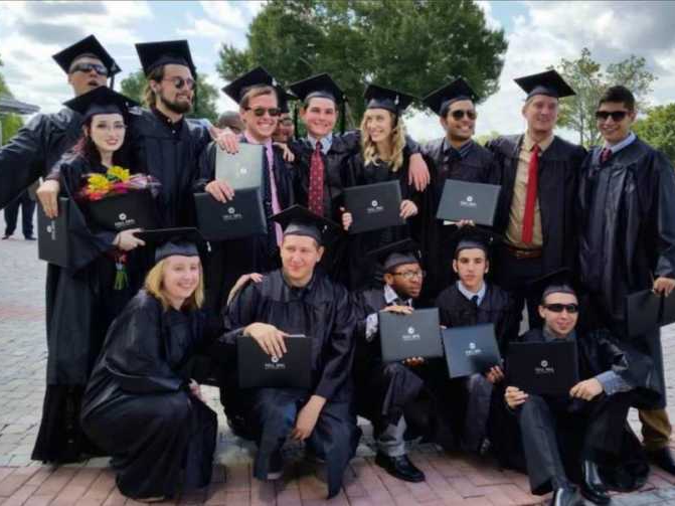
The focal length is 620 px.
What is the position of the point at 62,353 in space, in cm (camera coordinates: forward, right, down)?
(379, -161, 59)

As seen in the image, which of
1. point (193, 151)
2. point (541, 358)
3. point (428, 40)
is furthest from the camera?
point (428, 40)

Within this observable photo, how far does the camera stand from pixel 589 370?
155 inches

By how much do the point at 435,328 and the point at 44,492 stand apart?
2.42 m

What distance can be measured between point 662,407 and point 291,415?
238cm

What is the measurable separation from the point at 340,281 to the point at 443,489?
5.87ft

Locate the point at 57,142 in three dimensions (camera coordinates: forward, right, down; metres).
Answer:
(4.04, -1.75, -0.69)

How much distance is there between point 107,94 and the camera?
3.91 m

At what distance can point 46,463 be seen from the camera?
3955 mm

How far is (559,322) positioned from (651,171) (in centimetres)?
116

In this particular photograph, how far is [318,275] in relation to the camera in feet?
13.4

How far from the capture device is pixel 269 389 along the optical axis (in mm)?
3847

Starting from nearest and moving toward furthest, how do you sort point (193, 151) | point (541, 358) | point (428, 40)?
point (541, 358) → point (193, 151) → point (428, 40)

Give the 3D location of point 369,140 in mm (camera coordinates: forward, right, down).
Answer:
(4666, 244, -846)

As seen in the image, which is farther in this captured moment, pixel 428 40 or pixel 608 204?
pixel 428 40

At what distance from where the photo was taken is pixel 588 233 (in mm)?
4159

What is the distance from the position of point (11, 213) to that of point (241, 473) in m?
13.5

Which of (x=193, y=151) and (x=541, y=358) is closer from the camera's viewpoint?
(x=541, y=358)

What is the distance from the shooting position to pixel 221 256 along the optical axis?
4.58m

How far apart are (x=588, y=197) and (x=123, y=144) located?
3167 millimetres

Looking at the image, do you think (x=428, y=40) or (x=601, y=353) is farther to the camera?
(x=428, y=40)

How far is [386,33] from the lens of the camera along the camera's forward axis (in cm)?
3224

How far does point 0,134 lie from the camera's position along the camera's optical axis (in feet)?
201
